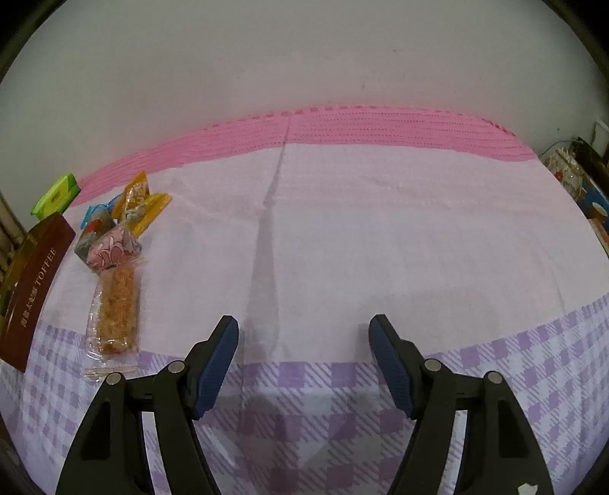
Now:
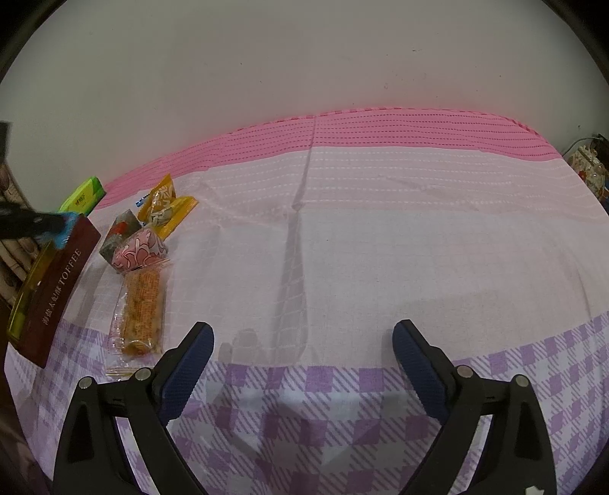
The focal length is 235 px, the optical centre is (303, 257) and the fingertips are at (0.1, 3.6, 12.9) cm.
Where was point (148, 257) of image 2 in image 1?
[122, 255]
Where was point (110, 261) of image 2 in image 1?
[85, 259]
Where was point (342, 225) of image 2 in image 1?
[313, 222]
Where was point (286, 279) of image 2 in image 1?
[257, 276]
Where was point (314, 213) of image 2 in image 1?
[285, 210]
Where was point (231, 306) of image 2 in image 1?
[204, 304]
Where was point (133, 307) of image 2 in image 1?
[108, 306]
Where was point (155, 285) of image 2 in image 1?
[129, 283]
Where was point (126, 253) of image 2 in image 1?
[100, 251]
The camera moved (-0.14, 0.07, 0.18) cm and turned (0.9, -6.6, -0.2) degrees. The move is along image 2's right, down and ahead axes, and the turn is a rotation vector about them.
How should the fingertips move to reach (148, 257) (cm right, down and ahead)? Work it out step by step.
In image 1: (122, 255)
Lens distortion: too large to triangulate
Depth ~ 17.2 cm
Right of the camera ~ -13.5 cm
Down from the camera ~ 0.0 cm
From the fingertips = (right, down, depth) - fingertips = (-13.5, 0.0, 17.2) - (0.1, 3.6, 12.9) = (-13.6, -3.6, 4.3) cm
Is that point where the fingertips would close? no
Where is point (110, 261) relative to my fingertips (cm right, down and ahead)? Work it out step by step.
In image 1: (85, 259)
Lens distortion: too large to triangulate
Depth ~ 17.7 cm
Right of the camera ~ -19.4 cm
Down from the camera ~ 0.3 cm
From the fingertips = (right, down, depth) - fingertips = (-19.4, 0.3, 17.7) - (0.1, 3.6, 12.9) = (-19.5, -3.3, 4.8) cm
Is that point where the fingertips would close? no
